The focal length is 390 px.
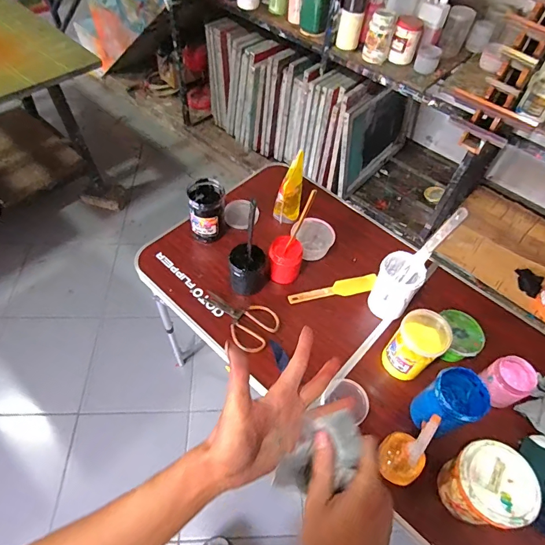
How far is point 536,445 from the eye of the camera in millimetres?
770

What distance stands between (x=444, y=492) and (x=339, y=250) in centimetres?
59.8

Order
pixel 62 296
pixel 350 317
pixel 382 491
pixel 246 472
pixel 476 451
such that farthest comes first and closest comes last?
pixel 62 296 → pixel 350 317 → pixel 476 451 → pixel 246 472 → pixel 382 491

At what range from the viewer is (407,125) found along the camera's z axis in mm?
2211

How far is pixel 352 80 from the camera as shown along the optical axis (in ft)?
5.32

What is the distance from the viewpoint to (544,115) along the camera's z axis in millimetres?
1338

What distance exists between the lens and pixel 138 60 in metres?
2.36

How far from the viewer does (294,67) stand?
1739 mm

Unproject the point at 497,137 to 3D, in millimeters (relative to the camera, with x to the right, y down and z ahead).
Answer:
(758, -452, 1312)

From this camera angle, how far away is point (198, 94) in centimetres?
229.7

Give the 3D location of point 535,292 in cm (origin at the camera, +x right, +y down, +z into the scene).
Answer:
(114.6, 8.7, 170.1)

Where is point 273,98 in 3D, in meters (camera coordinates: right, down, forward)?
(0.007, -0.846, 1.898)

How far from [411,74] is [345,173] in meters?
0.50

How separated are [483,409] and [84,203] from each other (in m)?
1.95

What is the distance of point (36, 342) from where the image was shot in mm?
1537

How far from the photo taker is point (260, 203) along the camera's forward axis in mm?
1135

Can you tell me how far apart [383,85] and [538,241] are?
1083 mm

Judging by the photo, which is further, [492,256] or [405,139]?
[405,139]

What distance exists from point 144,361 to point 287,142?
50.73 inches

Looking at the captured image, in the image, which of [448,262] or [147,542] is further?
[448,262]

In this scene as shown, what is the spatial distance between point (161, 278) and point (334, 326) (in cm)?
45.2

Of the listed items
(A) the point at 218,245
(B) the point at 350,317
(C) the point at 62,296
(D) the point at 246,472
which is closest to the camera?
(D) the point at 246,472

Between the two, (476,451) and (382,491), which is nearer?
(382,491)
